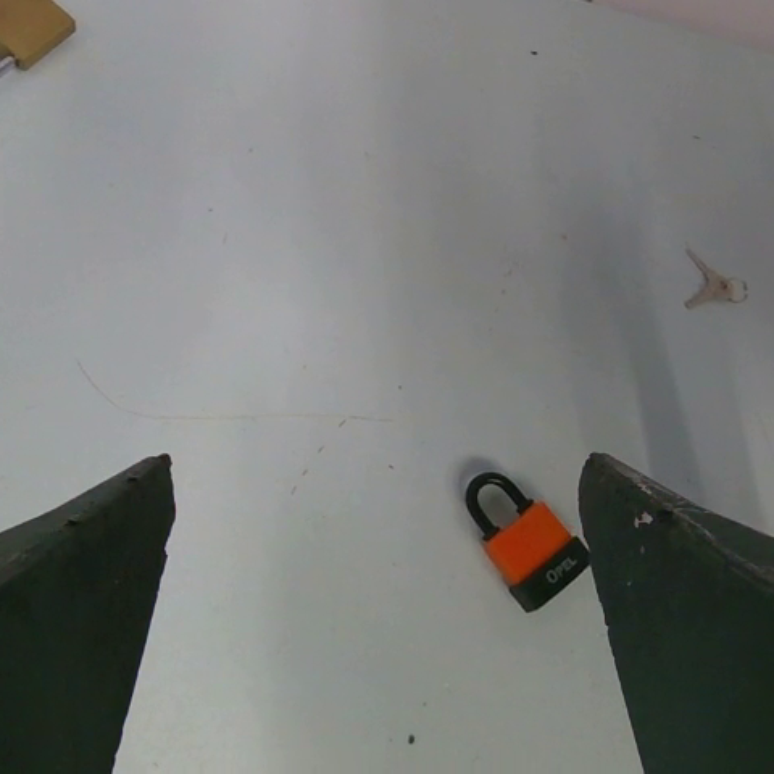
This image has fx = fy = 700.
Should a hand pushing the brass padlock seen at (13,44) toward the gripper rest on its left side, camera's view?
Yes
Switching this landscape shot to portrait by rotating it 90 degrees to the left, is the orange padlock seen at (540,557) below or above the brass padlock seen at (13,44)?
Above
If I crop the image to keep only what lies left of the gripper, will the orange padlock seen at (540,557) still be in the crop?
No
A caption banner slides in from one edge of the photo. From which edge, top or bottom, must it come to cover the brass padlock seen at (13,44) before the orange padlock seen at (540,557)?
Top
